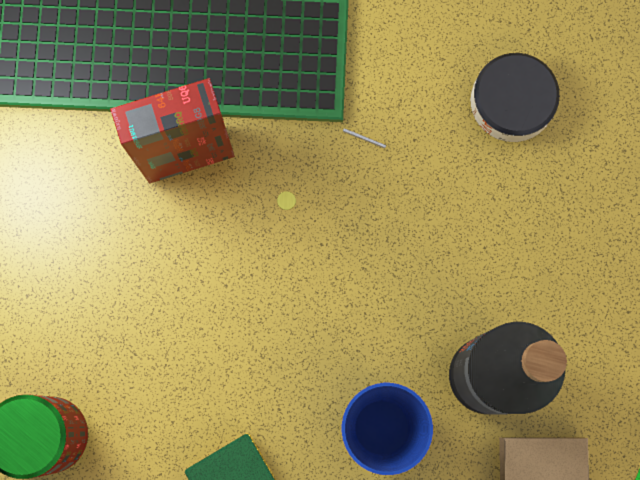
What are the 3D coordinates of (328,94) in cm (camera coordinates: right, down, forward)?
(0.9, -14.6, 117.6)

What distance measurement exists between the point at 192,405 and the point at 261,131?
0.283 meters

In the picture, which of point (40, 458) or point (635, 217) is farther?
point (635, 217)

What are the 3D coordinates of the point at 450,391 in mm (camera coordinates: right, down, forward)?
(128, 148, 1149)

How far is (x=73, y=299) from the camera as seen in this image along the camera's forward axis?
1162 millimetres

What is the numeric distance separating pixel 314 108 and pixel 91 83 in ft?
0.742

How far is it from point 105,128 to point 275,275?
0.751 ft

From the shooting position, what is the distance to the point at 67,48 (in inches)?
46.58

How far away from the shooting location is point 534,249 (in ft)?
3.839

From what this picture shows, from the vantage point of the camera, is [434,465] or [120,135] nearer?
[120,135]

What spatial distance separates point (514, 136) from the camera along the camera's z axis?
1.159 metres

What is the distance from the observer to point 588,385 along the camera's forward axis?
3.773 ft

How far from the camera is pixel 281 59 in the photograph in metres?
1.185

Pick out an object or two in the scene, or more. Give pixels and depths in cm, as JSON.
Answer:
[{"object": "coin", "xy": [286, 200], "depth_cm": 117.5}, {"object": "can", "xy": [515, 97], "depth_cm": 115.7}]

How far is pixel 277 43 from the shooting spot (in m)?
1.184

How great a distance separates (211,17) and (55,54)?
16.2cm

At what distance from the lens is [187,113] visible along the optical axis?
1.013 metres

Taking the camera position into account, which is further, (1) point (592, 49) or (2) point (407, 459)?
(1) point (592, 49)
